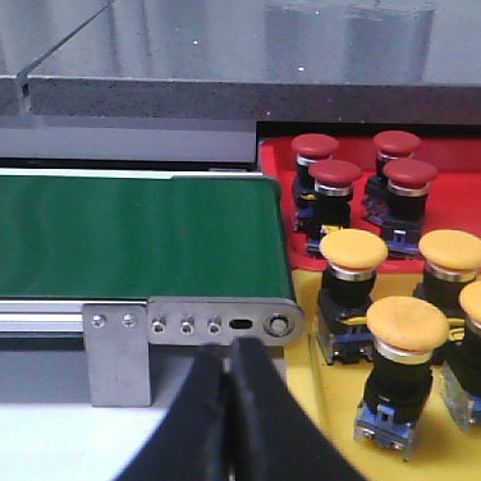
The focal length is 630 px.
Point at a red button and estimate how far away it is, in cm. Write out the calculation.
Pixel: (315, 146)
Edges: (291, 146), (338, 146)
Span in pixels = 338 - 291 = 47 px
Physical span ≈ 3.7 cm
Distance from the camera = focal length · physical span / span in pixels = 630 · 3.7 / 47 = 49.6 cm
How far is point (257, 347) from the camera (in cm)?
10.8
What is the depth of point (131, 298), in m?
0.323
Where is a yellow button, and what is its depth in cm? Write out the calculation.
Pixel: (406, 323)
Edges: (367, 324), (447, 324)
Span in pixels = 447 - 367 = 80 px
Physical span ≈ 3.6 cm
Distance from the camera = focal length · physical span / span in pixels = 630 · 3.6 / 80 = 28.4 cm
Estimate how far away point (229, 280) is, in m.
0.340
